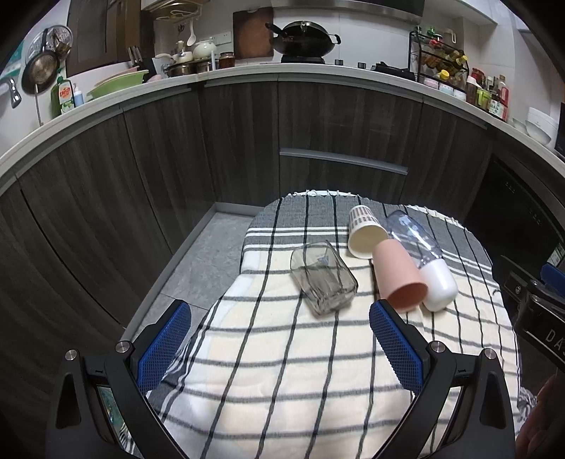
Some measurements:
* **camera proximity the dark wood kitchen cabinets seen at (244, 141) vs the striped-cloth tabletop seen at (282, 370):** The striped-cloth tabletop
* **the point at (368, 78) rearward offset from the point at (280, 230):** 16.2 cm
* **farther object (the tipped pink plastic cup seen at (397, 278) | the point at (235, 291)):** The point at (235, 291)
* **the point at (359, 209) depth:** 39.6 cm
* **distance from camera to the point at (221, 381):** 22.1 cm
